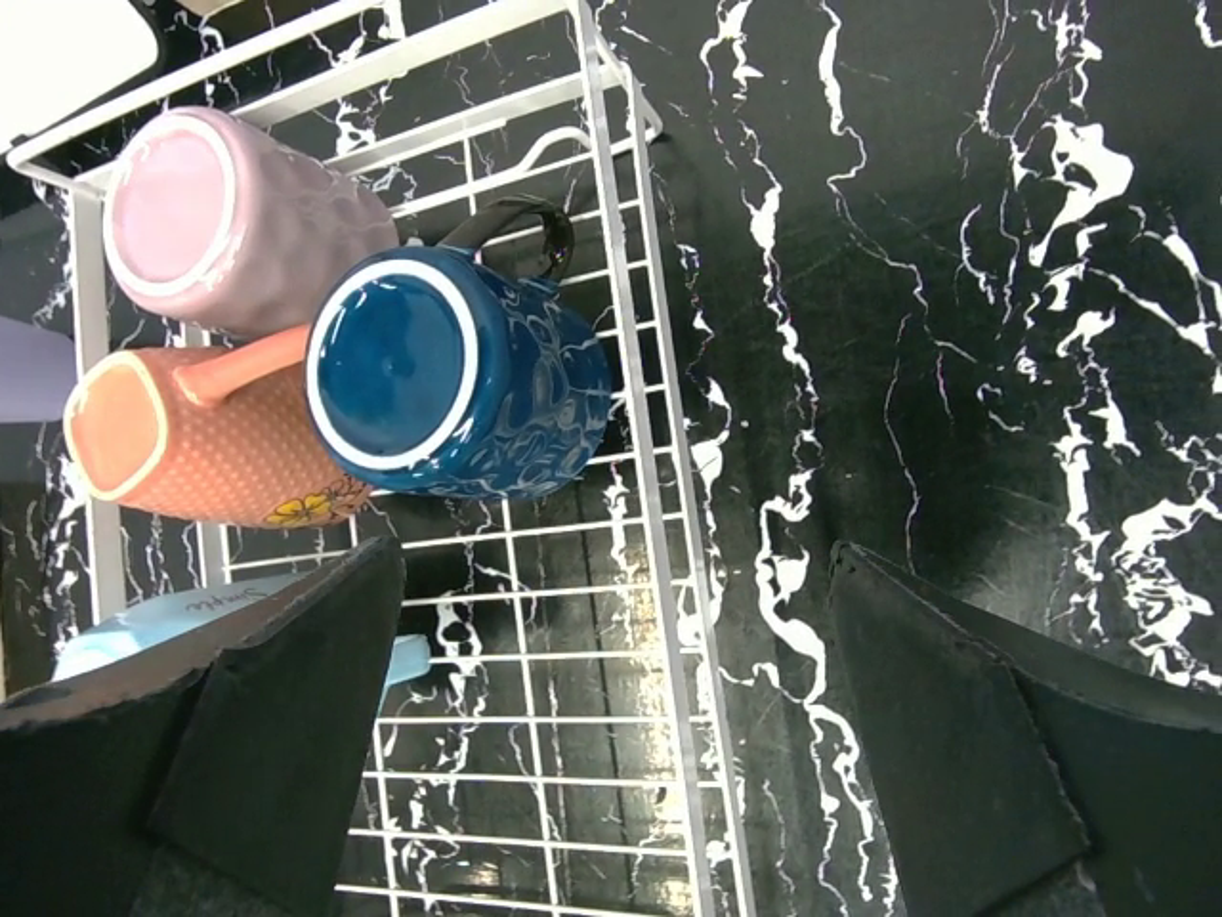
**Question:** If the mauve cup @ (231, 230) were pulled directly toward the dark blue cup @ (455, 383), would it move to the left or right in the image?
**Answer:** right

**Question:** If the image's left-right axis were kept as is, which side of the dark blue cup @ (455, 383) would the mauve cup @ (231, 230) be on: right or left?
**Answer:** left

